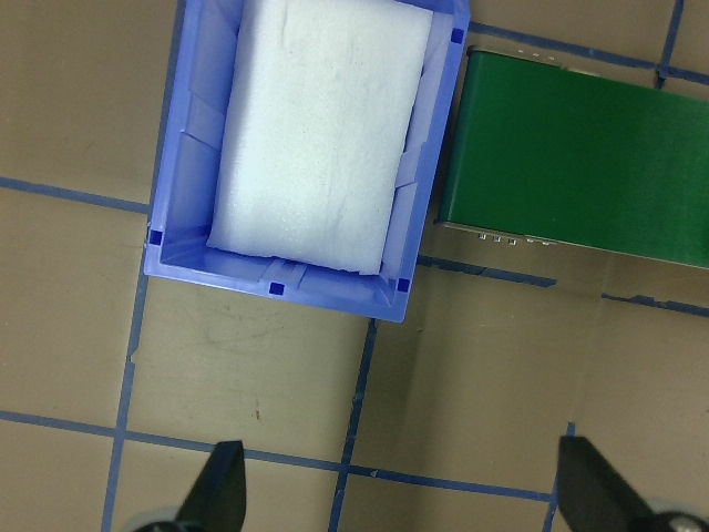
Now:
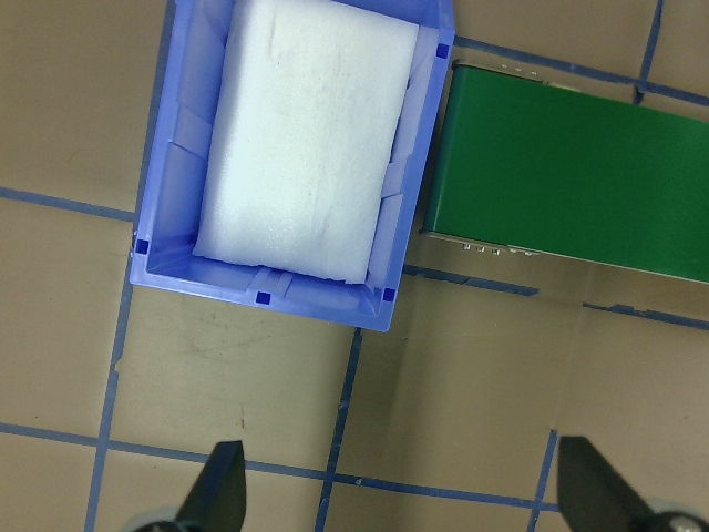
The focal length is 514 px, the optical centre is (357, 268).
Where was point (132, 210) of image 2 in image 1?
[146, 201]
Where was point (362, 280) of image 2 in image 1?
[376, 271]
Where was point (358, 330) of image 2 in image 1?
[372, 321]
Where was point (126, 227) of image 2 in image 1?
[141, 219]
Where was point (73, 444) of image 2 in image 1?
[91, 435]
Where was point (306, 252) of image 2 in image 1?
[319, 243]
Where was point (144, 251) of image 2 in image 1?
[158, 242]
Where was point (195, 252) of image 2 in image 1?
[209, 243]
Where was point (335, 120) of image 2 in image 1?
[348, 109]
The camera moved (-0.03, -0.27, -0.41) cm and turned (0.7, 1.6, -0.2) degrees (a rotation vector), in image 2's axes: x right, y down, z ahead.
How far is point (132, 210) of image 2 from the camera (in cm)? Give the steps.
In image 1: (146, 201)
Lens distortion: small
Corrected for the turn = (146, 201) rotated by (-0.7, -1.6, 0.2) degrees = (130, 206)
Parallax in y = 206 - 210 = -4 px, too small to triangulate
Estimated depth ≈ 51.2 cm
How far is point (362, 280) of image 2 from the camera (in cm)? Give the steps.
In image 1: (376, 271)
Lens distortion: small
Corrected for the turn = (376, 271) rotated by (-0.7, -1.6, 0.2) degrees = (362, 277)
Parallax in y = 277 - 280 = -3 px, too small to triangulate
Estimated depth ≈ 50.8 cm
